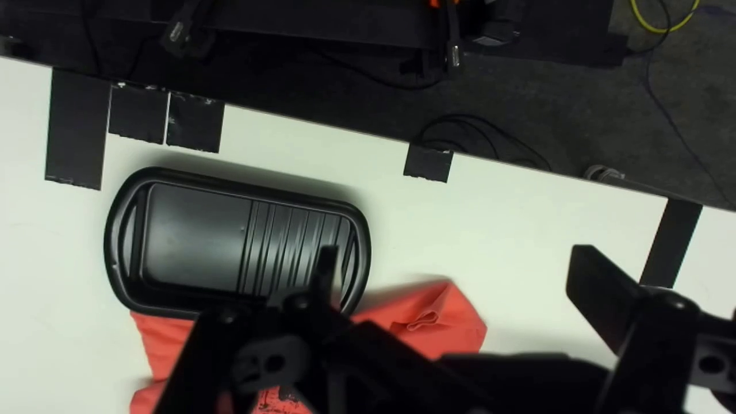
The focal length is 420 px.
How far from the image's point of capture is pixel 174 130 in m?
0.420

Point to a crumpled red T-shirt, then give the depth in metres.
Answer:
[454, 315], 0.495 metres

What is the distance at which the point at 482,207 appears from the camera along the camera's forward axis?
0.474 m

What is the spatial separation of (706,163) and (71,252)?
1.694 meters

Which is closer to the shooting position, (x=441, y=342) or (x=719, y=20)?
(x=441, y=342)

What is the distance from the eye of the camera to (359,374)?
3.41 inches

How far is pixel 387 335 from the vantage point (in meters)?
0.095

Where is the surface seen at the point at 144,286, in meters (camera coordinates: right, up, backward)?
(-0.236, -0.081, -0.443)

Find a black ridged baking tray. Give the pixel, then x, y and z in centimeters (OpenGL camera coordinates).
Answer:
(195, 236), at (-18.3, -2.9, -44.3)

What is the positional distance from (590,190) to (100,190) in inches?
20.80

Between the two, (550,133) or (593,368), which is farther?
(550,133)

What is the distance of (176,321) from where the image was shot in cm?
45.8

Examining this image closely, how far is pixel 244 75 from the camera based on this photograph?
1.140m

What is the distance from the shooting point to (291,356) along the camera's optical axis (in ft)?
0.380

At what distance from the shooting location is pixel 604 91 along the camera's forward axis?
4.163 feet

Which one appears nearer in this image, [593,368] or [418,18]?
[593,368]

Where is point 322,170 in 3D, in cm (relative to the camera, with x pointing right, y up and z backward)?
(-5.0, 4.0, -44.5)

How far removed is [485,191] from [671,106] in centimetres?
119.8

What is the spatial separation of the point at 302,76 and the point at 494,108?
0.562m
